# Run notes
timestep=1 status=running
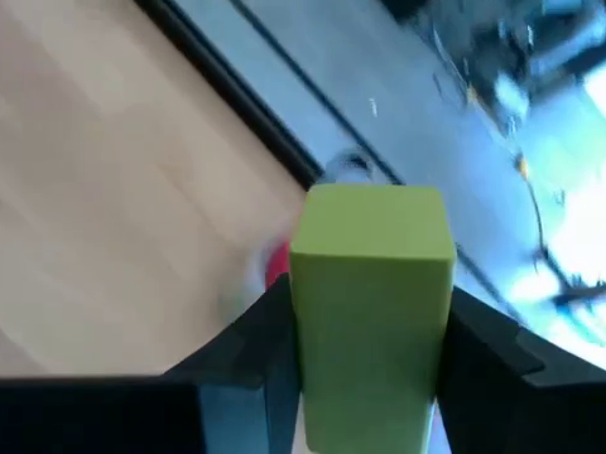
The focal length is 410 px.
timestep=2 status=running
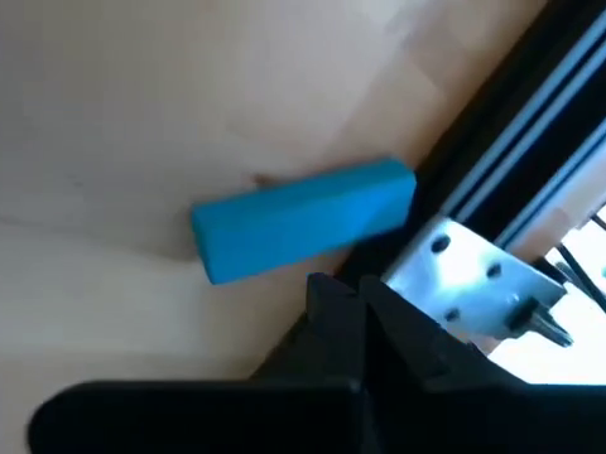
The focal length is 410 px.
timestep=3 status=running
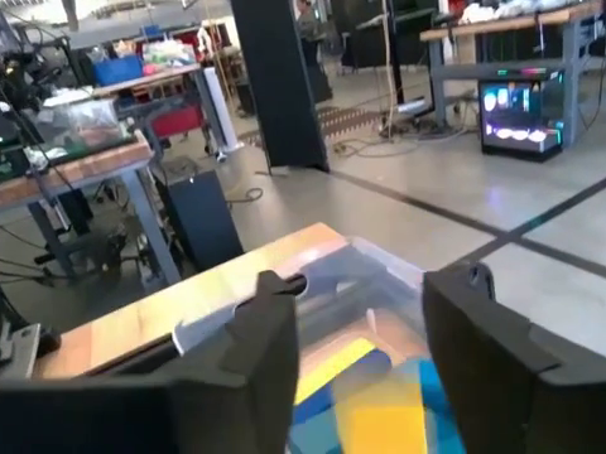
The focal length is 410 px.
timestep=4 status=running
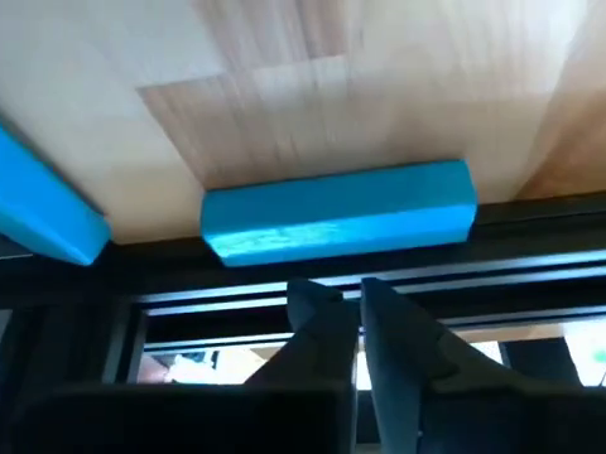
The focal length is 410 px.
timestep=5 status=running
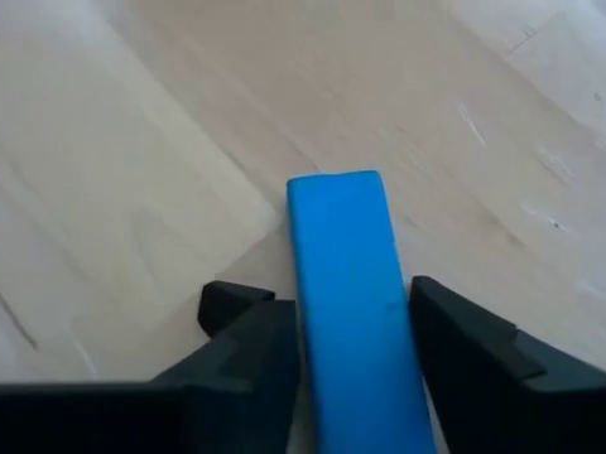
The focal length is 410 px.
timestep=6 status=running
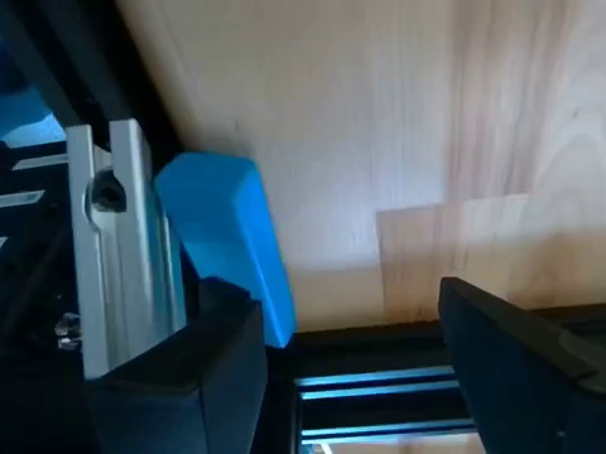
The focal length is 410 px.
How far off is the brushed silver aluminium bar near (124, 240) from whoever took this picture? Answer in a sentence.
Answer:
The brushed silver aluminium bar near (124, 240) sits 0.103 metres from the camera.
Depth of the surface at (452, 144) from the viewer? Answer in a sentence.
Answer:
In this image, the depth of the surface at (452, 144) is roughly 0.110 metres.
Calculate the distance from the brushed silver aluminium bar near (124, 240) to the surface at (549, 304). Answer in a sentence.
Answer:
In the real scene, the brushed silver aluminium bar near (124, 240) and the surface at (549, 304) are separated by 0.153 metres, point to point.
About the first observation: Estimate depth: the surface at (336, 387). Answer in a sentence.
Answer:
The estimated depth of the surface at (336, 387) from the camera is 0.089 metres.
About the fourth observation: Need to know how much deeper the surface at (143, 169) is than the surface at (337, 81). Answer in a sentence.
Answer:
The extra depth of the surface at (143, 169) over the surface at (337, 81) is 0.029 metres.
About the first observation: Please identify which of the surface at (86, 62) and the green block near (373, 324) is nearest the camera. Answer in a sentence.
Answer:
Between the surface at (86, 62) and the green block near (373, 324), the one closer to the camera is the green block near (373, 324).
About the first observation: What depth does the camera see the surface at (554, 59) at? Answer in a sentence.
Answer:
The surface at (554, 59) appears at a camera distance of 3.033 metres.
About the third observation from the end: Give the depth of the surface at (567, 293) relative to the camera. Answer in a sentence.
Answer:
The surface at (567, 293) sits 0.147 metres from the camera.
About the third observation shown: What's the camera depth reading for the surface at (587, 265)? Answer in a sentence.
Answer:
The scene depth at the surface at (587, 265) is 1.505 metres.
